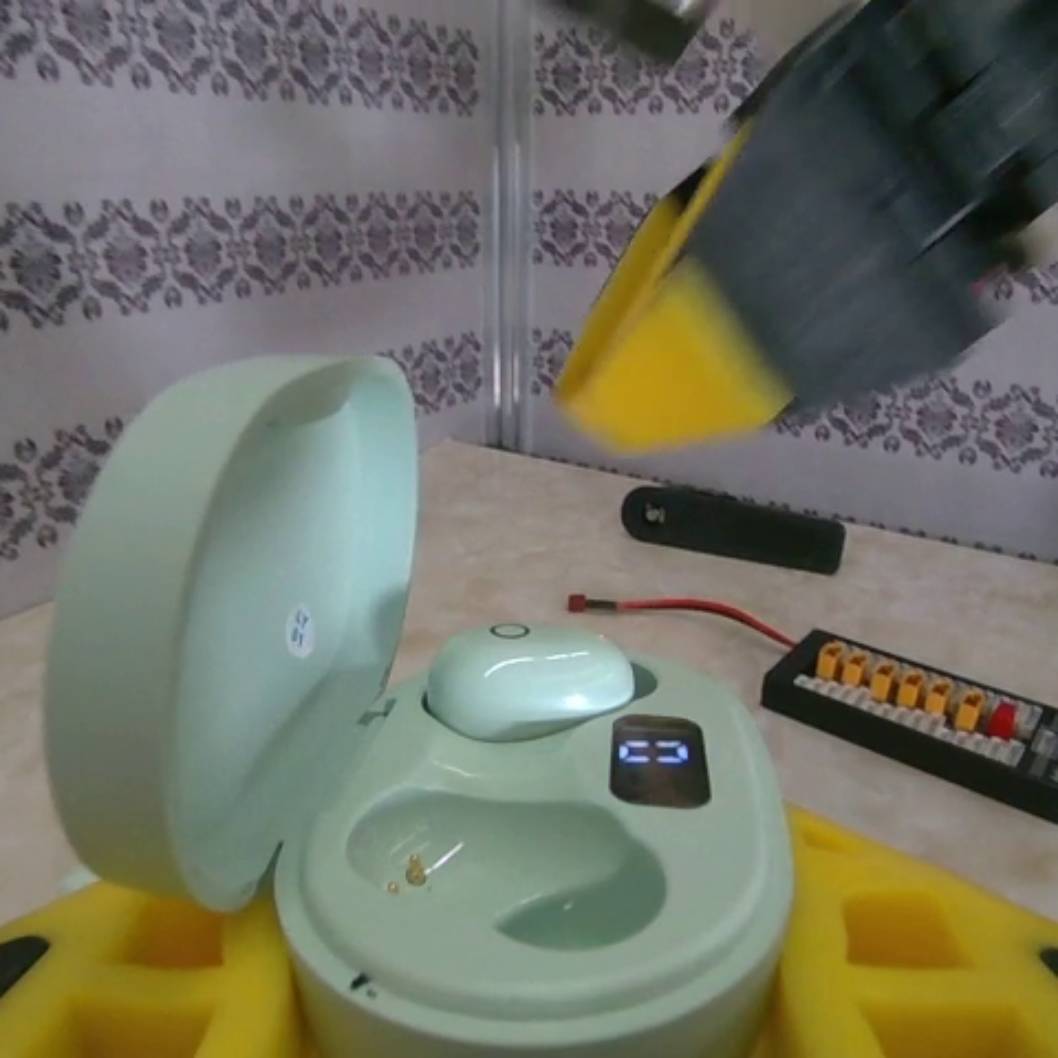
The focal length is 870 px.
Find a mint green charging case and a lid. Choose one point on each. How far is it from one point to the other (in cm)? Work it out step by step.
Mint green charging case: at (234, 759), depth ≈ 6.9 cm
Lid: at (234, 585), depth ≈ 7.2 cm
Gap in the image plane ≈ 1.4 cm
Depth gap = 7.2 − 6.9 = 0.3 cm
Total distance = √(gap in the image plane² + depth gap²) = √(1.4² + 0.3²) = 1.4 cm
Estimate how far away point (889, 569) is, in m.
0.607
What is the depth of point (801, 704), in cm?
43.4
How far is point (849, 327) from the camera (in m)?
0.155
